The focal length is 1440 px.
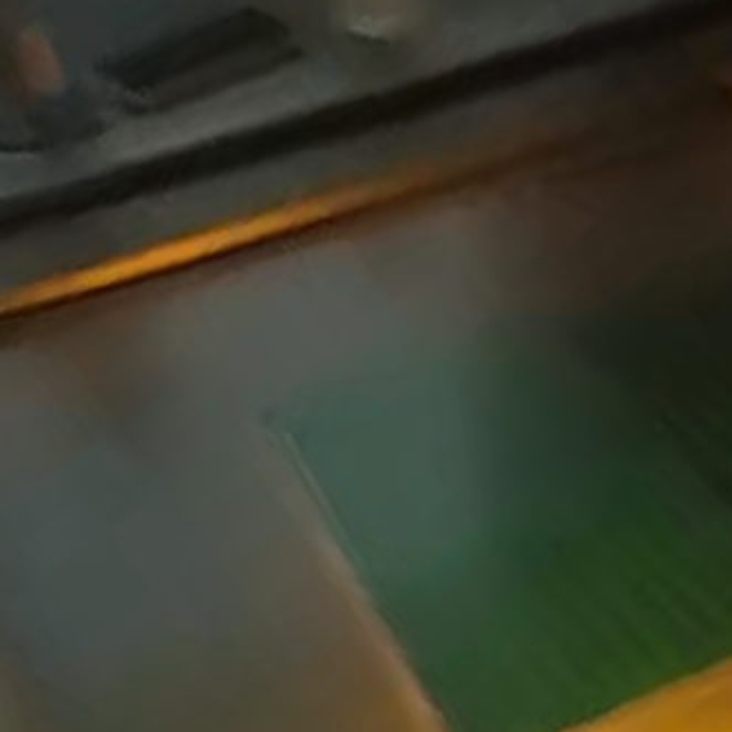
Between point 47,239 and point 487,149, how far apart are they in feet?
1.22

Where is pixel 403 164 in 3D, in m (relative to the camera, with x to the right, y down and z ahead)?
(0.030, -0.160, 1.165)

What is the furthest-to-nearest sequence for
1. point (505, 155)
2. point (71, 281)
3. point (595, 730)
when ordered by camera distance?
point (505, 155), point (71, 281), point (595, 730)

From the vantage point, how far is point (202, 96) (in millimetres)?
1185

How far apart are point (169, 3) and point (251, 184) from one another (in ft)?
2.12

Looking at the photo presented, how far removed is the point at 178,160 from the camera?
3.738 feet

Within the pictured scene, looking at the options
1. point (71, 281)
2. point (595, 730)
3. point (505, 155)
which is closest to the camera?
point (595, 730)

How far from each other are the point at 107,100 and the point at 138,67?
0.07m

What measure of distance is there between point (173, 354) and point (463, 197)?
0.853 ft

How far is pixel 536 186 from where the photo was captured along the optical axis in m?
1.17

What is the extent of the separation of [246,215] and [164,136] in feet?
0.33

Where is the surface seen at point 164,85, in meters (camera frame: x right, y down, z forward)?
(-0.161, -0.225, 1.181)

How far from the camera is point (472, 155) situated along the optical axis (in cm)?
120.2

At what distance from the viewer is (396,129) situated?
1201 mm

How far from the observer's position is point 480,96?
1237 millimetres

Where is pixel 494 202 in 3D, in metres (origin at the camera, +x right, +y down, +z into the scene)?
(0.101, -0.128, 1.140)

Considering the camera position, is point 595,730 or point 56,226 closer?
point 595,730

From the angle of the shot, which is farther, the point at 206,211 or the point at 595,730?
the point at 206,211

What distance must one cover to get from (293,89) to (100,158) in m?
0.18

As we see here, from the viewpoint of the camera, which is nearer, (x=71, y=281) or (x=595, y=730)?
(x=595, y=730)

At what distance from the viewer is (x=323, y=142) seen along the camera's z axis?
1175 millimetres

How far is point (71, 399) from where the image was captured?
42.18 inches

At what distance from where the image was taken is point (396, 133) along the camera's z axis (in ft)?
3.93
